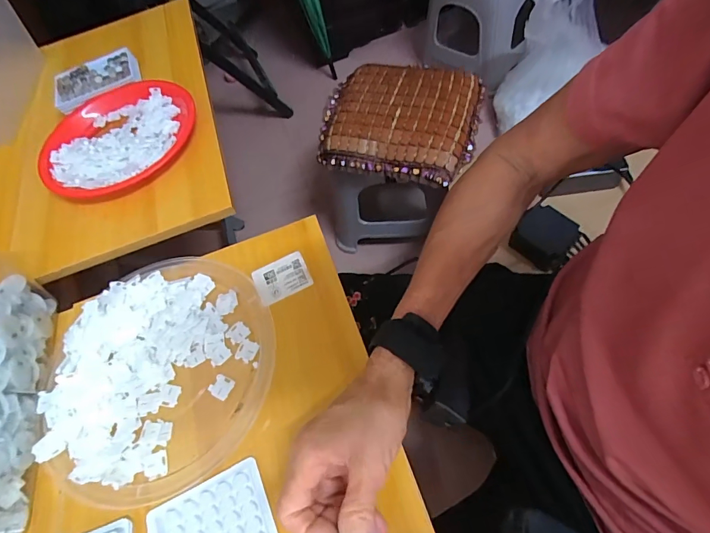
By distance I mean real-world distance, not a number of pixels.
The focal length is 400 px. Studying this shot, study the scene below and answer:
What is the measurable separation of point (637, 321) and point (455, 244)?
0.131 meters

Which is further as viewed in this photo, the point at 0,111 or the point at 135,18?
the point at 135,18

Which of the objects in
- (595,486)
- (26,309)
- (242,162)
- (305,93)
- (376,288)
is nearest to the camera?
(595,486)

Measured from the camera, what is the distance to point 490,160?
343 mm

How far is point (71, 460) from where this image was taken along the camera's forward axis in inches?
13.89

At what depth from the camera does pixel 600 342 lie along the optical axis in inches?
11.67

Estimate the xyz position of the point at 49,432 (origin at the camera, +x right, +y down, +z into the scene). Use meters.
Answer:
(-0.277, 0.150, 0.366)

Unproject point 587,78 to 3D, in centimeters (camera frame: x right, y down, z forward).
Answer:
(15.5, -12.6, 27.0)

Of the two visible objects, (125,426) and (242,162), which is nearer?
(125,426)

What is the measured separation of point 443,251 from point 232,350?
0.741 ft

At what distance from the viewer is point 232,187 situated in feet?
3.674

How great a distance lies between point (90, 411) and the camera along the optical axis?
1.228 feet

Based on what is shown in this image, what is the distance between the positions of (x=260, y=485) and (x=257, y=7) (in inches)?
60.73

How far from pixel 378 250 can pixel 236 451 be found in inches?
27.64

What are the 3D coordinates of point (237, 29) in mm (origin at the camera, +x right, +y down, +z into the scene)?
(-399, -805, 1373)

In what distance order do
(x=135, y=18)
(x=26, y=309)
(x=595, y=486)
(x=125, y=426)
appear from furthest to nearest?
(x=135, y=18)
(x=26, y=309)
(x=125, y=426)
(x=595, y=486)

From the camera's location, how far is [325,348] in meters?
0.393

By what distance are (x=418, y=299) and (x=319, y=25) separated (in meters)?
1.134

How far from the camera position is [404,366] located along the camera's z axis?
28.3 cm

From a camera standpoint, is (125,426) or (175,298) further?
(175,298)

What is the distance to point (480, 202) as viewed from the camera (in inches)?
13.11

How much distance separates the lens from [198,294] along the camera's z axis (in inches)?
16.90

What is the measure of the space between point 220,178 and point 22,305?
0.307m
